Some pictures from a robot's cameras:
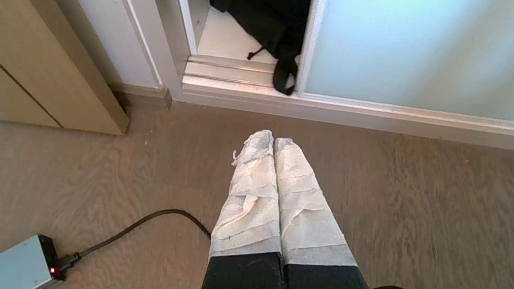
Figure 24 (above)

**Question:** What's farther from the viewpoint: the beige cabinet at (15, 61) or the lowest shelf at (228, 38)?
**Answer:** The lowest shelf.

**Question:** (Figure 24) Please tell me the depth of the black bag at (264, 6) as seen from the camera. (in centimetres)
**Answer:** 83.3 centimeters.

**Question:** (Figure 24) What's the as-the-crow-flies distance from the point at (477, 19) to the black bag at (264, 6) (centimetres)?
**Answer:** 46.5 centimeters.

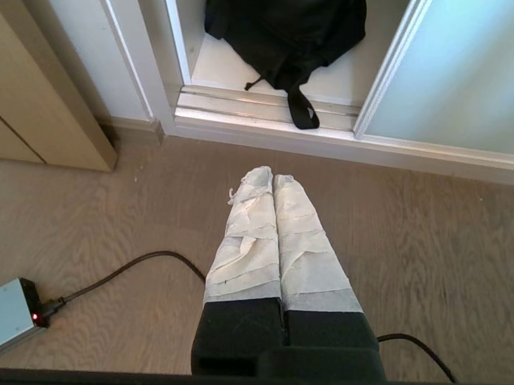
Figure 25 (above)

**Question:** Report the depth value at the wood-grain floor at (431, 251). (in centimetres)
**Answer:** 76.2 centimeters.

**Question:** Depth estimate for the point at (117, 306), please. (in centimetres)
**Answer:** 68.8 centimeters.

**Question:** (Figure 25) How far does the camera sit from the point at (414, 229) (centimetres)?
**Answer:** 78.1 centimeters.

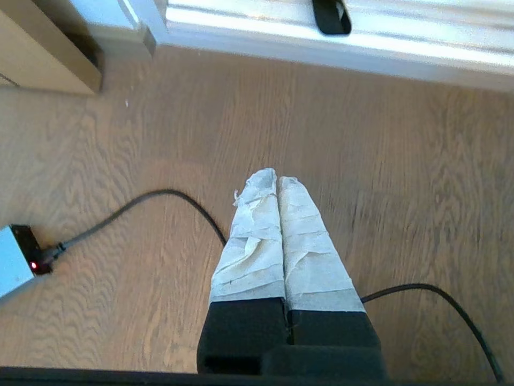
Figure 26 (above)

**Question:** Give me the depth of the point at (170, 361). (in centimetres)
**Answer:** 61.1 centimeters.

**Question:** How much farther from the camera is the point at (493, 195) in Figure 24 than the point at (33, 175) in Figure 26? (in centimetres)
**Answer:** 12.4 centimeters.

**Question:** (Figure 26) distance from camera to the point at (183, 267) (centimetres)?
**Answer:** 63.1 centimeters.

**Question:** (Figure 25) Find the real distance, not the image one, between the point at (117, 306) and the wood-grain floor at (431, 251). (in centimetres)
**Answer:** 65.5 centimeters.

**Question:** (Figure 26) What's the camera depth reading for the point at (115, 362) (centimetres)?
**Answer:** 60.9 centimeters.

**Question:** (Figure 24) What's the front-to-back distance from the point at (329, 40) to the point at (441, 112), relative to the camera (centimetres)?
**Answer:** 15.3 centimeters.

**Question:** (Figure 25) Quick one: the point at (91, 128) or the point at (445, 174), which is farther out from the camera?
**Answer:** The point at (445, 174).

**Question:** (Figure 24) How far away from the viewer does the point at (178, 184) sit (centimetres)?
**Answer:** 76.3 centimeters.

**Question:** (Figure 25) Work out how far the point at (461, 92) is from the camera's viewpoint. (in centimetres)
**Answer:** 62.7 centimeters.

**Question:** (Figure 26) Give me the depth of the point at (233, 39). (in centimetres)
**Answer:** 64.5 centimeters.

